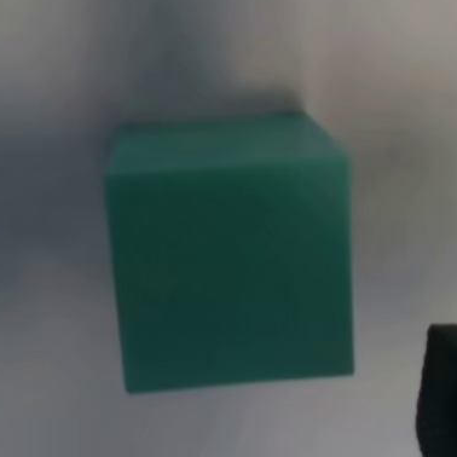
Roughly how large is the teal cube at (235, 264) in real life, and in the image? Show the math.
True span ≈ 4.7 cm
Endpoints: (223, 120), (245, 381)
Span in pixels = √((245 - 223)² + (381 - 120)²) = 262 px
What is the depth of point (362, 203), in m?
0.144
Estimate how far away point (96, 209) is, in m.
0.145
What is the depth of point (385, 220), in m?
0.145
